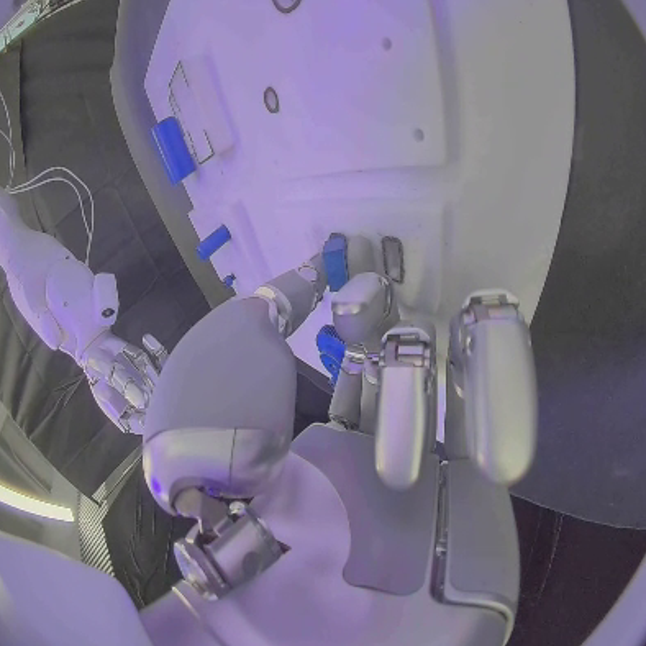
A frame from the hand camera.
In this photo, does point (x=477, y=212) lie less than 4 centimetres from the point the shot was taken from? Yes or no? no
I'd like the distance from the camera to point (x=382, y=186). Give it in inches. 3.9 inches
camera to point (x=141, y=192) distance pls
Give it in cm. 73.7 centimetres
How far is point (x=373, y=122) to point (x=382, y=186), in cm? 2.8 centimetres
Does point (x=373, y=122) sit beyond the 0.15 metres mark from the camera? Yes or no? no
